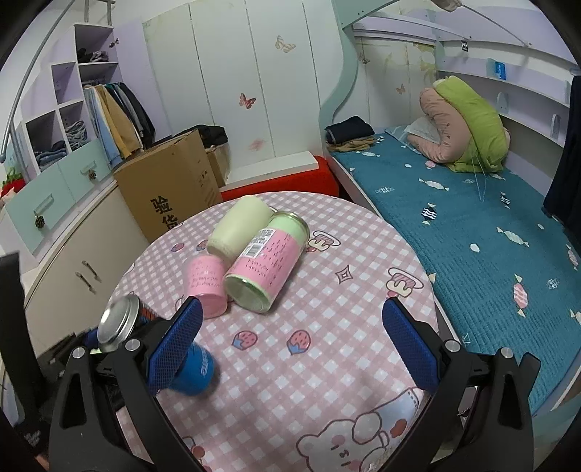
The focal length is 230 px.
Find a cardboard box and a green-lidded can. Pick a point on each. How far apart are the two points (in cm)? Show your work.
Cardboard box: at (218, 158), depth ≈ 135.3 cm
Green-lidded can: at (263, 268), depth ≈ 25.2 cm
Gap in the image plane ≈ 70.0 cm
Depth gap = 135.3 − 25.2 = 110.1 cm
Distance = √(gap in the image plane² + depth gap²) = √(70.0² + 110.1²) = 130.5 cm
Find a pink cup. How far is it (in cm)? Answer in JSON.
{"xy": [204, 271], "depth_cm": 27.1}
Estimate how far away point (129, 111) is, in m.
0.99
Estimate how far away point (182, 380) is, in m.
0.16
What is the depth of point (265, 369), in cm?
21.2
